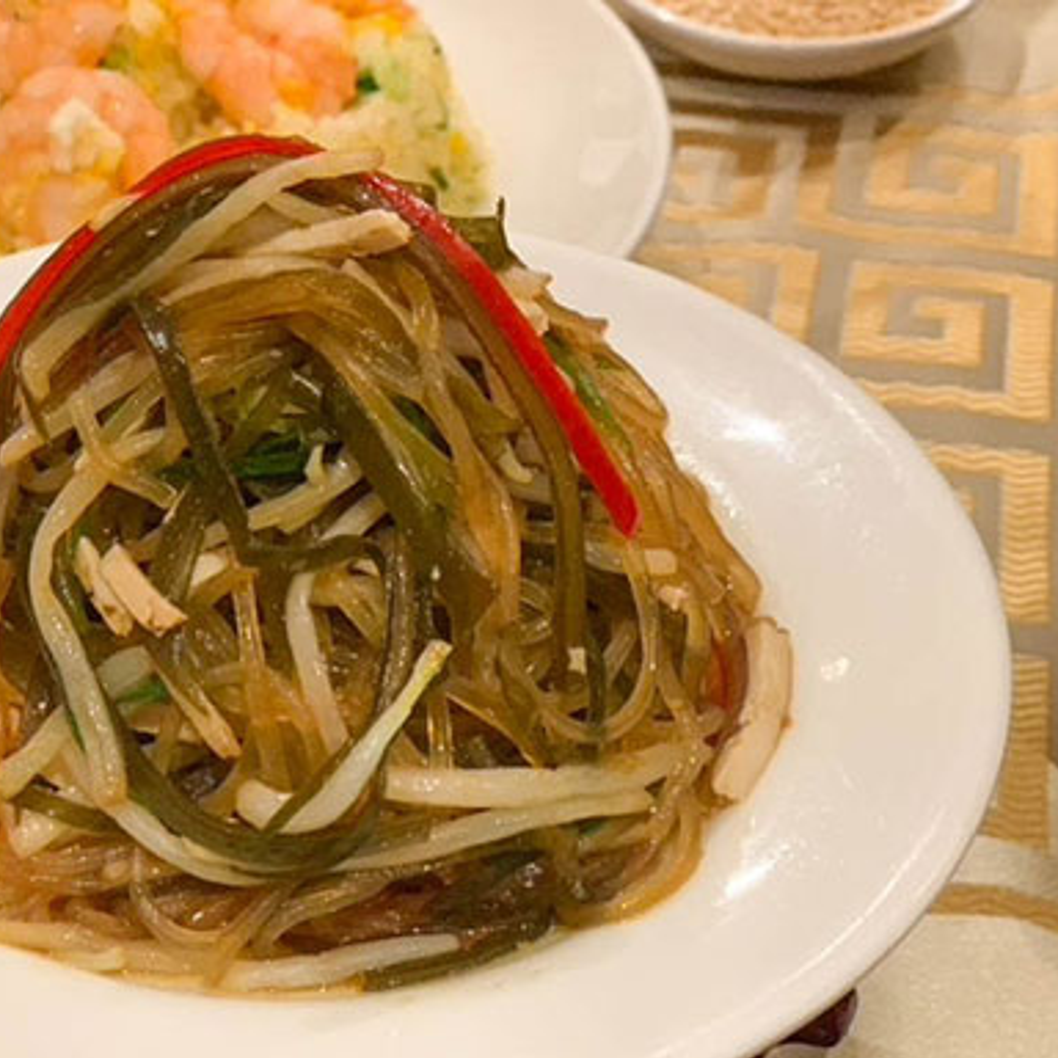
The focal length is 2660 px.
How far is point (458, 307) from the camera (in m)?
0.424
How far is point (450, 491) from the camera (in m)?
0.420
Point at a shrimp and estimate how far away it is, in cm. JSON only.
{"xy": [70, 150], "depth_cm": 64.3}
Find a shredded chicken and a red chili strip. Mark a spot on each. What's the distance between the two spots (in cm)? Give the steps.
Shredded chicken: pixel (756, 712), depth ≈ 43.2 cm
Red chili strip: pixel (406, 208), depth ≈ 42.6 cm
Gap in the image plane ≈ 9.9 cm
Depth gap = 43.2 - 42.6 = 0.6 cm
Total distance = √(gap in the image plane² + depth gap²) = √(9.9² + 0.6²) = 9.9 cm
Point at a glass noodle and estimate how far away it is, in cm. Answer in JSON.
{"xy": [307, 610], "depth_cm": 42.3}
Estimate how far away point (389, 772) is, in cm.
41.6
